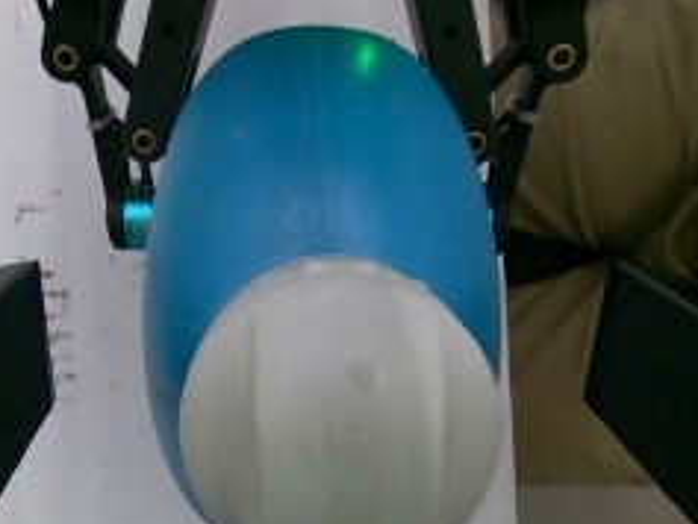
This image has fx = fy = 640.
> How far off is pixel (575,272) from whoever took this picture? Answer in centimeters. A rough figure will do. Say it as you would aloud.
fifty-four centimetres
> Find the distance between the white cap at (346,443) and the camera. Answer in centimeters. A rough figure will do. Say it as you would aloud.
six centimetres
> I'd like to know which is nearer the camera: pixel (86,472) or pixel (540,334).
pixel (86,472)
> Compute the norm of the vector from the white cap at (346,443) to pixel (86,472). Answer in centimeters. A rough figure will do. Say it as you would aloud.
thirty centimetres
> distance from camera to pixel (561,110)? Answer in centimeters. A rough figure will do. Say it as you would aloud.
forty-seven centimetres
